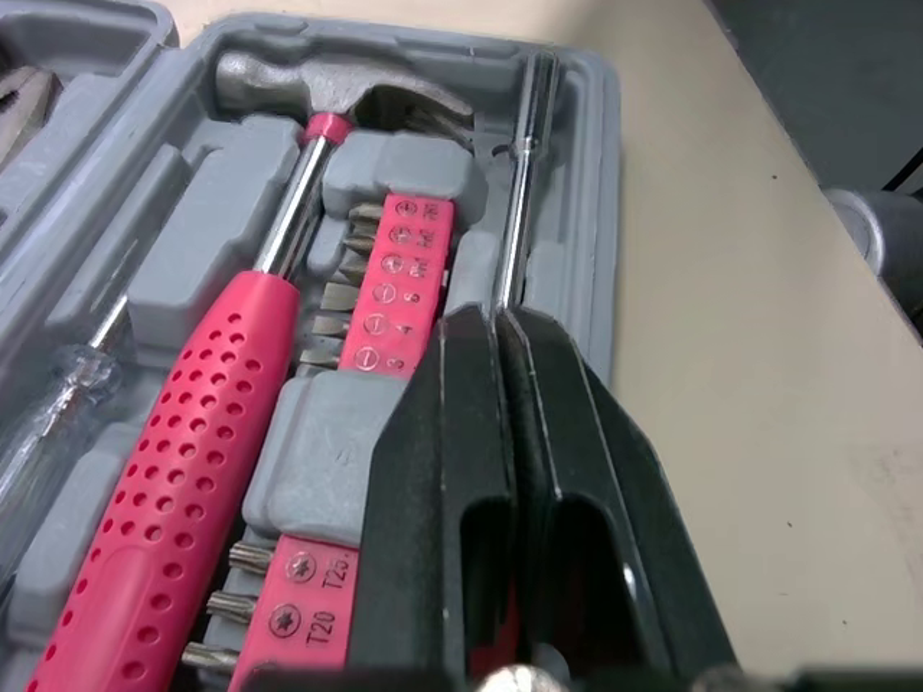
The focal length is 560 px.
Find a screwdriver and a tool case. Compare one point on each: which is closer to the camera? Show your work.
Screwdriver: at (126, 620), depth ≈ 8.2 cm
Tool case: at (146, 191), depth ≈ 13.5 cm
Depths: 8.2 < 13.5
Closer to the camera: screwdriver
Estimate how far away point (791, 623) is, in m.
0.096
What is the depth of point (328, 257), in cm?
13.0
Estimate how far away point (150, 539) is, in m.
0.089
